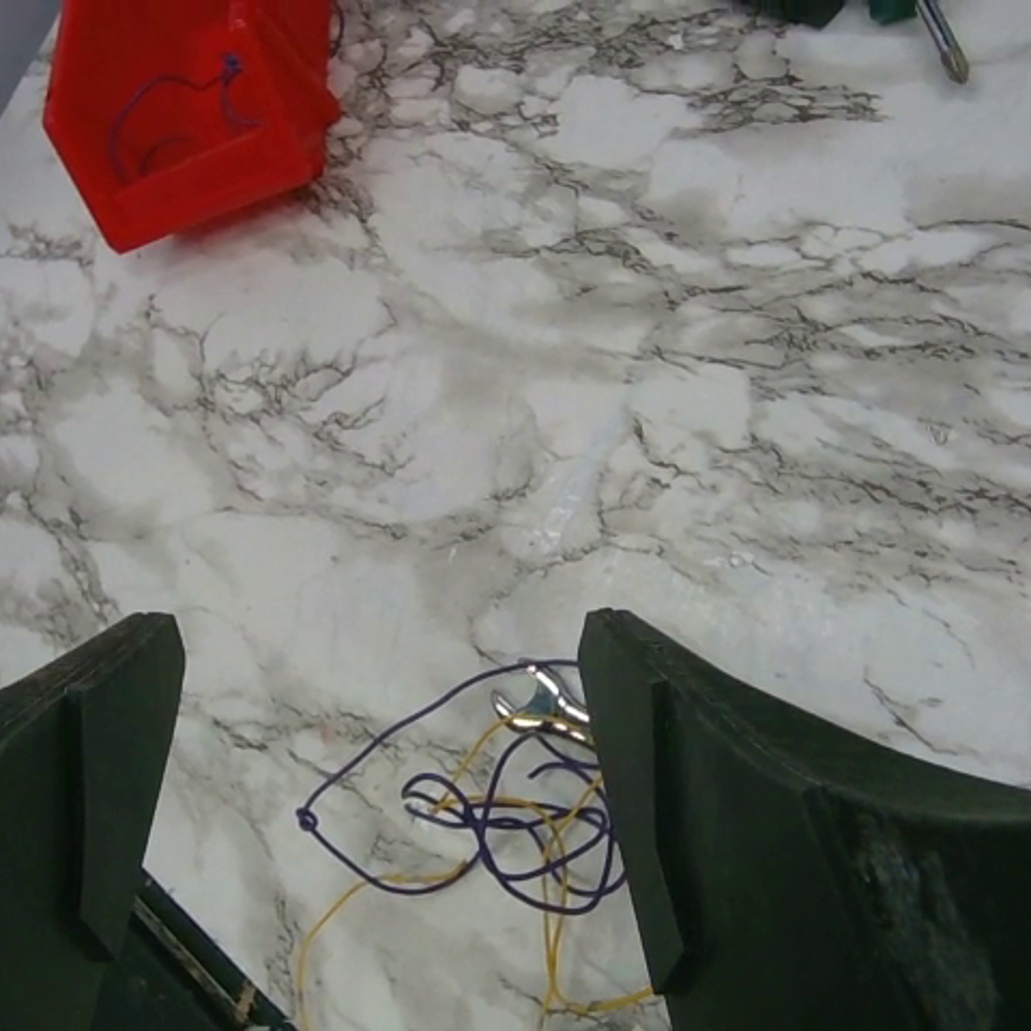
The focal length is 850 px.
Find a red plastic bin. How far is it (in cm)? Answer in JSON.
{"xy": [187, 112], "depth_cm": 46.1}
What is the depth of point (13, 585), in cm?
43.2
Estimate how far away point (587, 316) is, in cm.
32.0
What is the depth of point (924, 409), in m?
0.256
